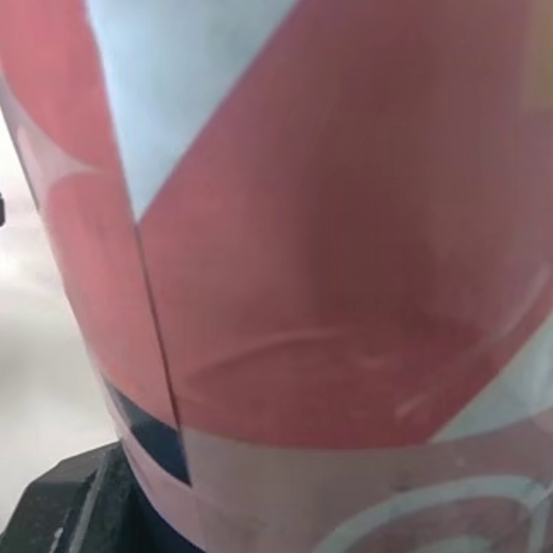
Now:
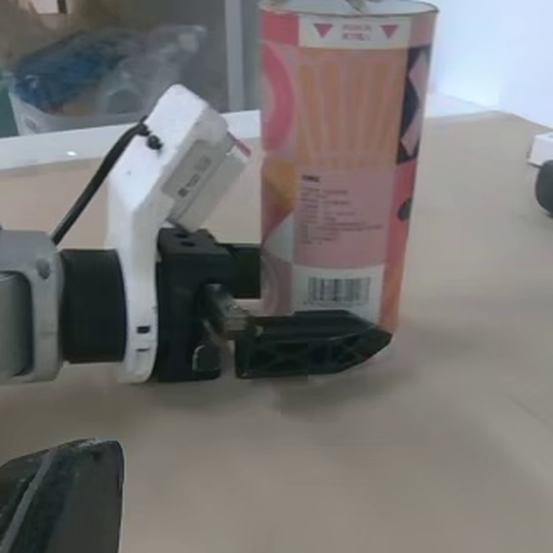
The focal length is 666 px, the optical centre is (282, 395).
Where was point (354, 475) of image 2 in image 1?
hidden
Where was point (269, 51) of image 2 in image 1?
out of view
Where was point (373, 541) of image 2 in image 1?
hidden
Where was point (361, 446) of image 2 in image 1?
hidden
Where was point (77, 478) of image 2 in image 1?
on the gripper
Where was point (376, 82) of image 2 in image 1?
out of view
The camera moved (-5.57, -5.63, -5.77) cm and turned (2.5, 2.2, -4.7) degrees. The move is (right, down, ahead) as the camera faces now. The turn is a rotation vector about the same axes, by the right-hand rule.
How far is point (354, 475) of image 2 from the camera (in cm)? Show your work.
Same point in image 1: hidden, so can't triangulate
Depth by eye ≈ 24.6 cm
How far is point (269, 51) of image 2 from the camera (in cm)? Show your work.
Same point in image 1: out of view, so can't triangulate
Depth by eye ≈ 24.8 cm
